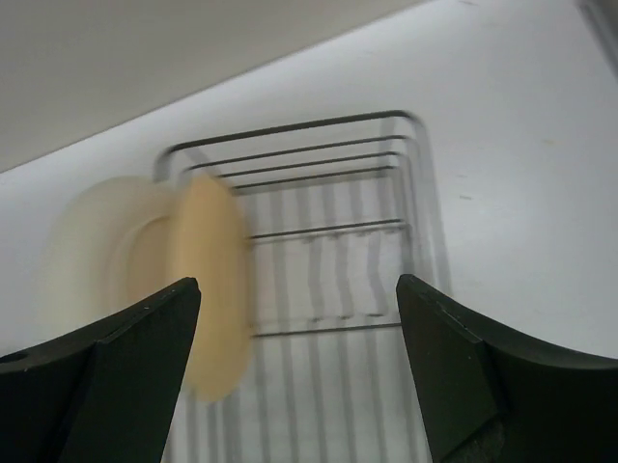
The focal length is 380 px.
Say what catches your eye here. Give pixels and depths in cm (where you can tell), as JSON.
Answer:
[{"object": "yellow-orange plate", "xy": [212, 289]}, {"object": "cream plate", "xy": [97, 241], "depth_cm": 27.0}, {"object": "rack", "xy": [338, 231], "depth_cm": 44.0}]

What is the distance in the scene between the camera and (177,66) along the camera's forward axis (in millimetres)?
447

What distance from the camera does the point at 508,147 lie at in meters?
0.424

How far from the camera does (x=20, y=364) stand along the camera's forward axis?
6.9 centimetres

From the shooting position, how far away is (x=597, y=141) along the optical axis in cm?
40.9

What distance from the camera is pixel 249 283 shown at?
44.5 cm

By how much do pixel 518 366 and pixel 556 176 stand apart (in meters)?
0.427

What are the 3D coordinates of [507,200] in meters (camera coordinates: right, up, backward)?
(0.215, 0.037, -0.415)

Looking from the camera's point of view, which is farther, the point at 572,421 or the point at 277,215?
the point at 277,215

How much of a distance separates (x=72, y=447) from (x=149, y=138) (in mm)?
491

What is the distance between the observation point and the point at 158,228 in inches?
12.72

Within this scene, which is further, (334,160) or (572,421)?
(334,160)

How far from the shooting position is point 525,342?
80mm

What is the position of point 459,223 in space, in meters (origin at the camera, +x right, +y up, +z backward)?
(0.163, 0.012, -0.419)

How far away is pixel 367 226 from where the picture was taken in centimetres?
43.6

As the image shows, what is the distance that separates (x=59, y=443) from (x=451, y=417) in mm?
84

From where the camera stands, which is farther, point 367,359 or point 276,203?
point 276,203

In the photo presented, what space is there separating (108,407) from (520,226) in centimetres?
42.6
